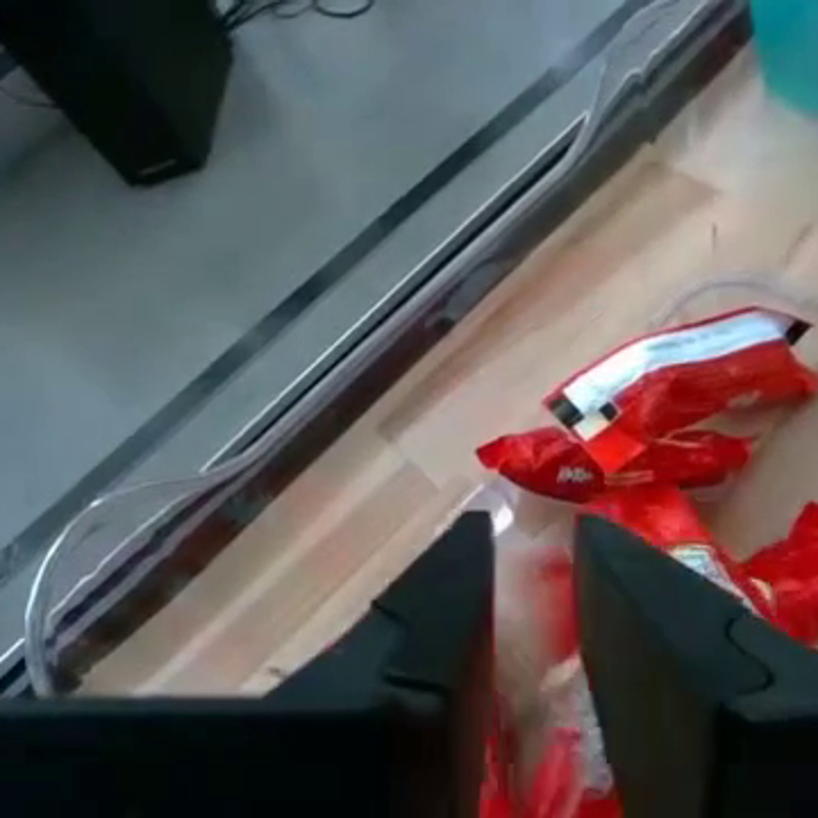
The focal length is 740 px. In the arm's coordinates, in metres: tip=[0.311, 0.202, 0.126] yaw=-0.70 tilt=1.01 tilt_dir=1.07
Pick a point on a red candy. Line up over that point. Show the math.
Red candy: pixel (557, 773)
Spot straight below the gripper: (642, 736)
Offset right in the image ~ -0.020 m
Offset up in the image ~ -0.013 m
Image right, in the arm's axes = (cos(yaw), sin(yaw)) = (cos(-0.70), sin(-0.70)) = (0.765, -0.644)
Image up, in the arm's axes = (-sin(yaw), cos(yaw)) = (0.644, 0.765)
Move = offset right * image right + offset up * image up = -0.020 * (0.765, -0.644) + (-0.013) * (0.644, 0.765) = (-0.024, 0.003) m
Target = tip + move = (0.311, 0.202) + (-0.024, 0.003) = (0.287, 0.205) m
Distance to move = sqrt((-0.024)**2 + 0.003**2) = 0.024 m
Lined up before the move (within 0.02 m)? 0.024 >= 0.02, so no
